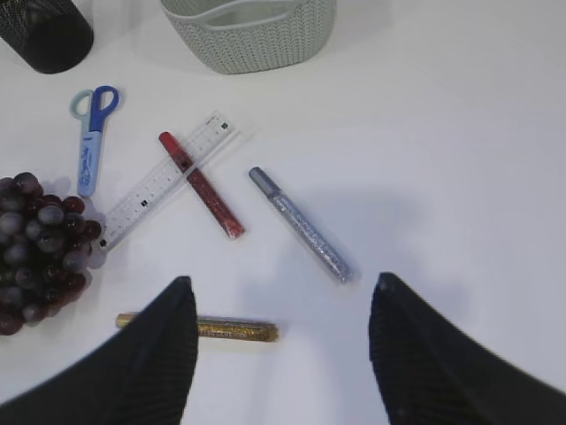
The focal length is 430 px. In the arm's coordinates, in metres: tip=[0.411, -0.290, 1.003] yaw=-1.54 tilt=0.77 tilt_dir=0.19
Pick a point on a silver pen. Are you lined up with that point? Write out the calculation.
Silver pen: pixel (319, 245)
Going straight down, the gripper lands at: (321, 323)
Offset right in the picture ≈ 0.003 m
Offset up in the picture ≈ 0.059 m
Picture right, in the arm's axes = (cos(yaw), sin(yaw)) = (cos(-1.54), sin(-1.54)) = (0.031, -1.000)
Picture up, in the arm's axes = (-sin(yaw), cos(yaw)) = (1.000, 0.031)
Move = offset right × picture right + offset up × picture up = 0.003 × (0.031, -1.000) + 0.059 × (1.000, 0.031) = (0.059, -0.001) m
Goal = tip + move = (0.411, -0.290) + (0.059, -0.001) = (0.470, -0.291) m
Distance to move = √(0.059² + (-0.001)²) = 0.059 m
Lined up (within 0.02 m)? 0.059 ≥ 0.02, so no
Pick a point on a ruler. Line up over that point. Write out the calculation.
Ruler: pixel (217, 130)
Going straight down, the gripper lands at: (321, 323)
Offset right in the picture ≈ -0.086 m
Offset up in the picture ≈ 0.168 m
Picture right, in the arm's axes = (cos(yaw), sin(yaw)) = (cos(-1.54), sin(-1.54)) = (0.031, -1.000)
Picture up, in the arm's axes = (-sin(yaw), cos(yaw)) = (1.000, 0.031)
Move = offset right × picture right + offset up × picture up = -0.086 × (0.031, -1.000) + 0.168 × (1.000, 0.031) = (0.165, 0.091) m
Goal = tip + move = (0.411, -0.290) + (0.165, 0.091) = (0.576, -0.199) m
Distance to move = √(0.165² + 0.091²) = 0.188 m
Already lined up (within 0.02 m)? 0.188 ≥ 0.02, so no
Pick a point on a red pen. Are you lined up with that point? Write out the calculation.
Red pen: pixel (201, 185)
Going straight down, the gripper lands at: (321, 323)
Offset right in the picture ≈ -0.100 m
Offset up in the picture ≈ 0.118 m
Picture right, in the arm's axes = (cos(yaw), sin(yaw)) = (cos(-1.54), sin(-1.54)) = (0.031, -1.000)
Picture up, in the arm's axes = (-sin(yaw), cos(yaw)) = (1.000, 0.031)
Move = offset right × picture right + offset up × picture up = -0.100 × (0.031, -1.000) + 0.118 × (1.000, 0.031) = (0.115, 0.104) m
Goal = tip + move = (0.411, -0.290) + (0.115, 0.104) = (0.526, -0.186) m
Distance to move = √(0.115² + 0.104²) = 0.155 m
Lined up (within 0.02 m)? 0.155 ≥ 0.02, so no
